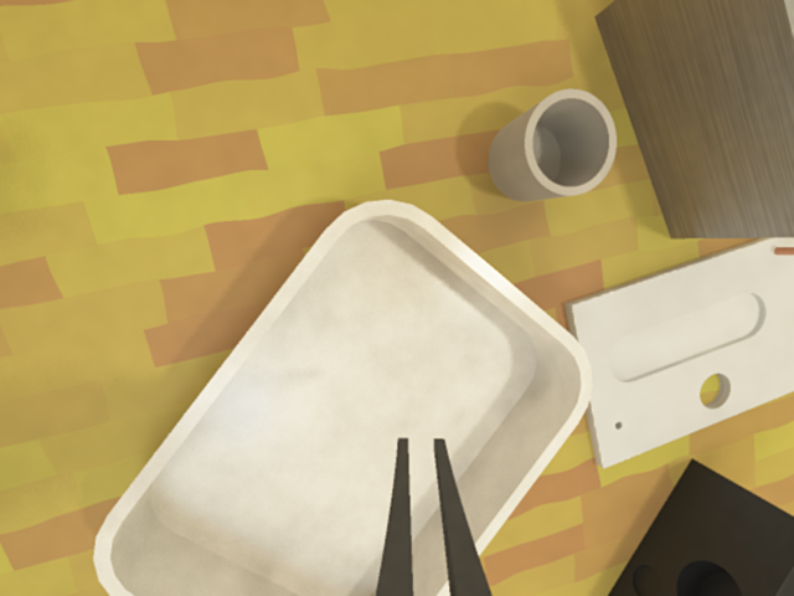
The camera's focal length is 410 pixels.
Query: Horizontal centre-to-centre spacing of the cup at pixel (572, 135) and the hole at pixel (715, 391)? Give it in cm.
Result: 22.3 cm
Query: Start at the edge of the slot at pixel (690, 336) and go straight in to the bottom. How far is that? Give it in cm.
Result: 0.5 cm
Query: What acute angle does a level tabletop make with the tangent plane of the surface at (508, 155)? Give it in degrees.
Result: 88 deg
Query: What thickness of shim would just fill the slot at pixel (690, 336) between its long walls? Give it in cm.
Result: 3.4 cm
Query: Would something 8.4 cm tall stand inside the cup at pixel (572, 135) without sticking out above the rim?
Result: nope
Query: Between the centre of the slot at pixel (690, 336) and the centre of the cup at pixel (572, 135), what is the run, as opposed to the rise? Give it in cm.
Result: 17.4 cm
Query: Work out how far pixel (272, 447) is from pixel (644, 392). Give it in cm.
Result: 25.5 cm
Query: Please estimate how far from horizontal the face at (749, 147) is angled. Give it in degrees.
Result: 90 deg
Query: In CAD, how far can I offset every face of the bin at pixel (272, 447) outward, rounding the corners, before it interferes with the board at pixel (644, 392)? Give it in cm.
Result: 2.2 cm
